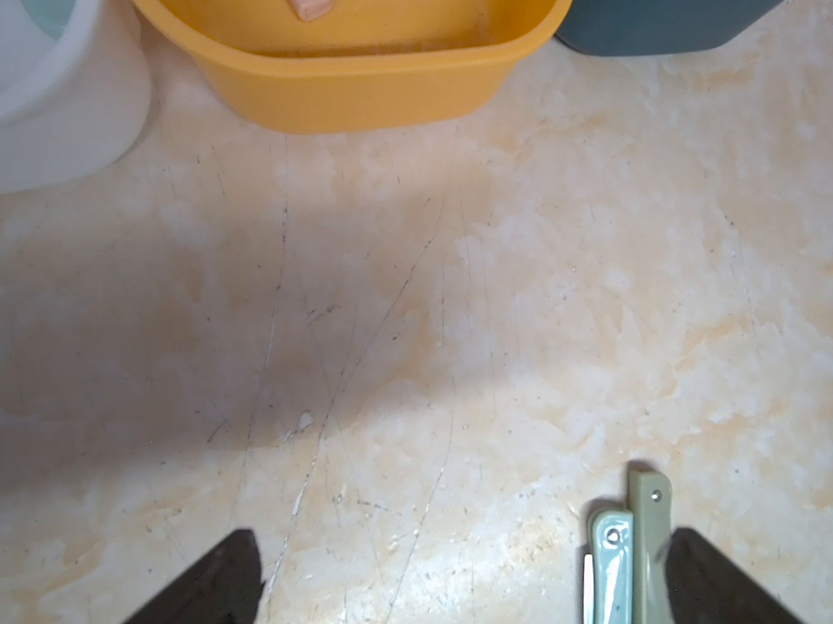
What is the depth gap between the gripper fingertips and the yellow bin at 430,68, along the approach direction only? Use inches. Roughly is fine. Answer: 4 in
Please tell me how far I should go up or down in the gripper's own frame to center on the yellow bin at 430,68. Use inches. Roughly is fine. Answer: Up by 4 in
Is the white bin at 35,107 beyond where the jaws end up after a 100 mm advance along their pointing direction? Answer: No
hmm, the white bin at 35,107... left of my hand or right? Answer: Left
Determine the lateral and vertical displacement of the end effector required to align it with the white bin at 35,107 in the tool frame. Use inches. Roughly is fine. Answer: Left by 5 in; up by 3 in
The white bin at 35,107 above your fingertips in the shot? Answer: Yes
